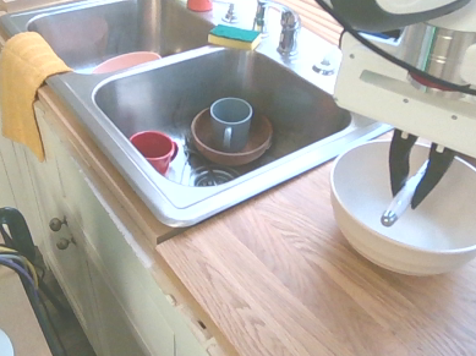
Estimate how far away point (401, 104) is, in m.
0.462
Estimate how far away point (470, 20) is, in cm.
36.2
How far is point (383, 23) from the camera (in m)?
0.340
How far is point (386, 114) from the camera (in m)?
0.481
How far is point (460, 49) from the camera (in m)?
0.375
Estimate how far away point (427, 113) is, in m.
0.447
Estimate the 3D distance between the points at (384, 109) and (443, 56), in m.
0.100
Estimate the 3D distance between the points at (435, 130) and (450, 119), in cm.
2.0
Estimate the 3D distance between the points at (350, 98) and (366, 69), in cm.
3.9
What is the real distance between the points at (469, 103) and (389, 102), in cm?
7.1
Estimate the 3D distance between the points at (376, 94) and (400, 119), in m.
0.033
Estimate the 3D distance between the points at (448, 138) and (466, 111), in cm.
3.5
